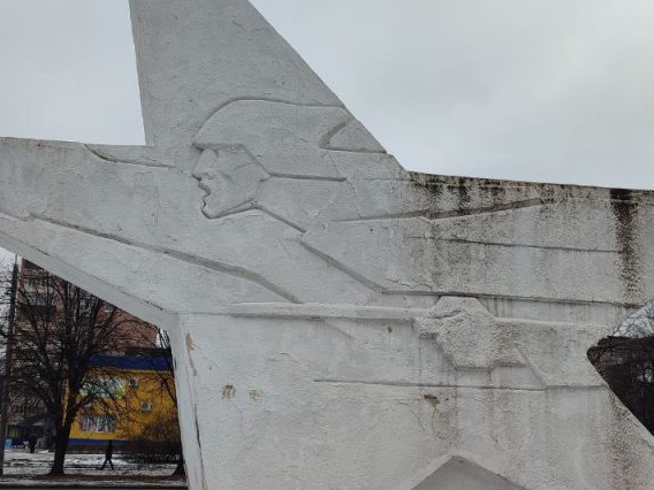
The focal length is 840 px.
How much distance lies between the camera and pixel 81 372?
25810 millimetres

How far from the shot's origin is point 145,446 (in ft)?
111

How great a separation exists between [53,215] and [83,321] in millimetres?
21432

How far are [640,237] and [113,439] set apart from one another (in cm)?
3545

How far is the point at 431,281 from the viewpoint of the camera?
6.13 m

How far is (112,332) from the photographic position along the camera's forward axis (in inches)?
1031

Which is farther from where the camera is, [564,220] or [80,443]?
[80,443]

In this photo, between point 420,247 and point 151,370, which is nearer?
point 420,247

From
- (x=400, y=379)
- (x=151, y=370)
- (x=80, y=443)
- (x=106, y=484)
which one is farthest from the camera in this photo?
(x=80, y=443)

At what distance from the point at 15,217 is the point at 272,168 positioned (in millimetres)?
1836

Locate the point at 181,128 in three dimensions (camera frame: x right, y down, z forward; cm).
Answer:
(-107, -85, 611)

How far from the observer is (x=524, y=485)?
5777mm

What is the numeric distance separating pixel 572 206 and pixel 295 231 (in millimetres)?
2171

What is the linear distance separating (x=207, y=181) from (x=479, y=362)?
2.32 m

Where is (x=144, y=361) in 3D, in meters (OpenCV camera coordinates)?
(-6.57, 4.20, 29.95)

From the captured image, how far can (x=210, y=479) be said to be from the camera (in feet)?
17.7

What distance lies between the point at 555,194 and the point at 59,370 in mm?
22208

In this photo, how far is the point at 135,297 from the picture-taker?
5764mm

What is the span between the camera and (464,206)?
634 cm

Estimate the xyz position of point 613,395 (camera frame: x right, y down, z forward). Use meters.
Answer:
(2.08, 1.09, 6.20)

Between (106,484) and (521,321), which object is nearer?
(521,321)

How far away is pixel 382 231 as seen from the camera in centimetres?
615

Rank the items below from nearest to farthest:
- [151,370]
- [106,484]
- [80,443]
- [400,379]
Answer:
[400,379] < [106,484] < [151,370] < [80,443]
